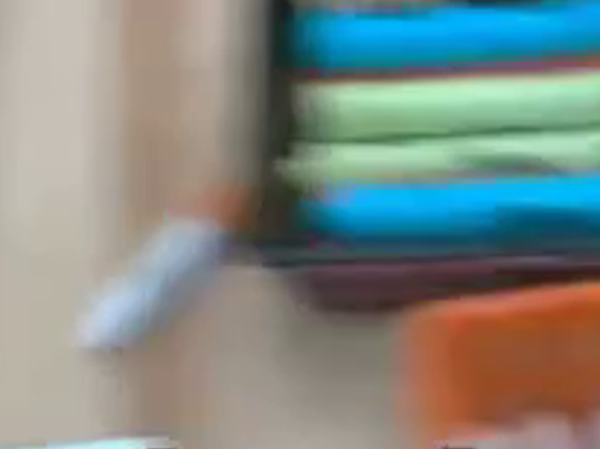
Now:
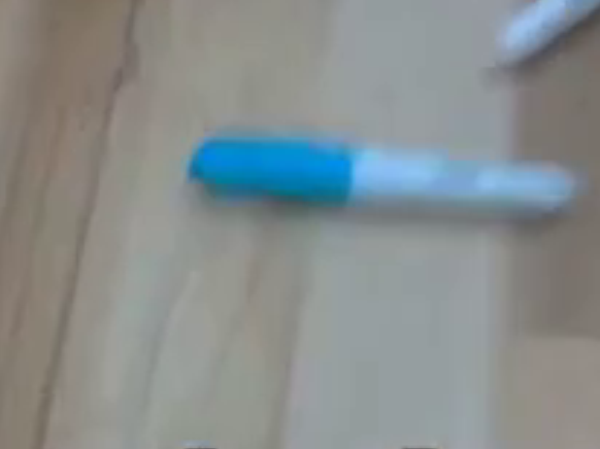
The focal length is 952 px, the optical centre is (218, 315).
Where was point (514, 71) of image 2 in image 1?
[102, 351]
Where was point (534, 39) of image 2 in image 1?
[115, 324]
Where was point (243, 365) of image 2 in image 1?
out of view
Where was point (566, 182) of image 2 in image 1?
[146, 444]
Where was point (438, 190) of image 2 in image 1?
out of view
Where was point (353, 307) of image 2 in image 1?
out of view
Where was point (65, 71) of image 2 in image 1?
out of view
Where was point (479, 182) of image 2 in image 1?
out of view
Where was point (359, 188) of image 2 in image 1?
out of view
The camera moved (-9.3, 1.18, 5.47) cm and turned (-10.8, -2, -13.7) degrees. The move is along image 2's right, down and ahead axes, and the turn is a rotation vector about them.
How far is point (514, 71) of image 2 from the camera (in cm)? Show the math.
In image 1: (102, 351)
Lens distortion: small
Without the rotation = (102, 351) rotated by (10.8, 2, 13.7) degrees = (150, 147)
Parallax in x = 150 - 514 = -364 px
Pixels from centre = 150 - 218 = -68 px
Depth = (focal length * move right - pixels from centre * move ahead) / parallax = (952 * (-9.3) - (-68) * 5.47) / (-364) = (-8853.6 - (-371.96)) / (-364) = -8481.64 / (-364) = 23.3 cm
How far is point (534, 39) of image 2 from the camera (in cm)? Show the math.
In image 1: (115, 324)
Lens distortion: small
Without the rotation = (115, 324) rotated by (10.8, 2, 13.7) degrees = (169, 123)
Parallax in x = 169 - 534 = -365 px
Pixels from centre = 169 - 218 = -49 px
Depth = (focal length * move right - pixels from centre * move ahead) / parallax = (952 * (-9.3) - (-49) * 5.47) / (-365) = (-8853.6 - (-268.03)) / (-365) = -8585.57 / (-365) = 23.5 cm
